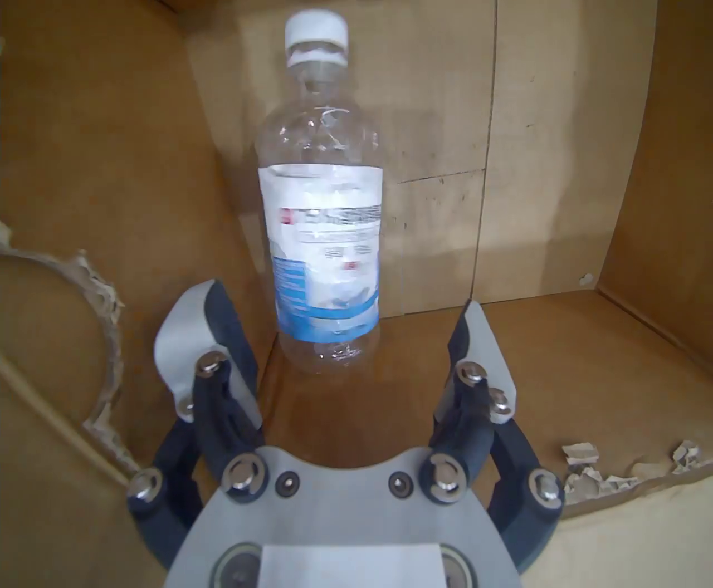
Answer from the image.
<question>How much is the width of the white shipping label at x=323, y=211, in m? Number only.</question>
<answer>0.060</answer>
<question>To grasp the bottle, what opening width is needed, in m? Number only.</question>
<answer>0.063</answer>
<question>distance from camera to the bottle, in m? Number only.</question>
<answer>0.125</answer>
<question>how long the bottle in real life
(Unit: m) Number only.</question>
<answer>0.183</answer>
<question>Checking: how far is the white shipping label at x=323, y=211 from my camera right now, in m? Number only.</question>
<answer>0.129</answer>
